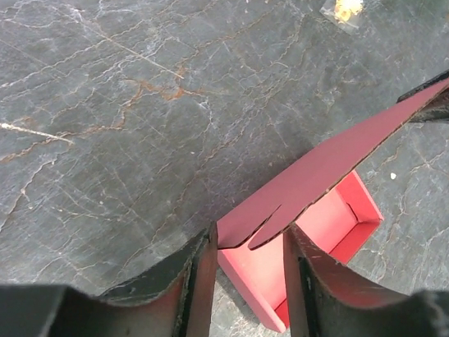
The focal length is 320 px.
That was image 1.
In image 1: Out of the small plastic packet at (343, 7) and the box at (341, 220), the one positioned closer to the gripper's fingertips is the box.
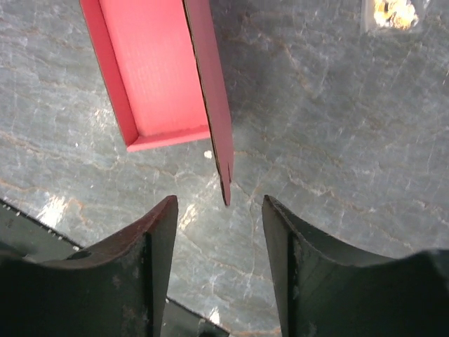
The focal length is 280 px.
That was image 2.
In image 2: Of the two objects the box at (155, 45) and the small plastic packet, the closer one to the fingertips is the box.
